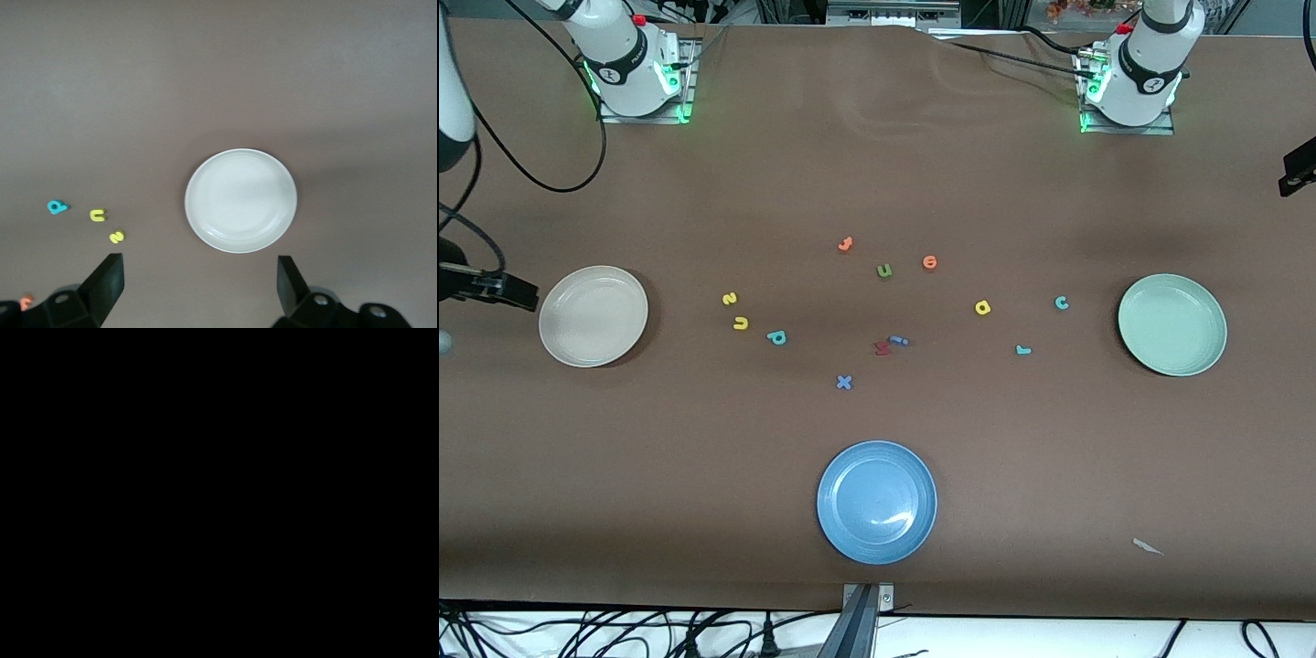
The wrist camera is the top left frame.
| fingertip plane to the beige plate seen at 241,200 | 32 cm. |
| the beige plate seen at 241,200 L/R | Right. |
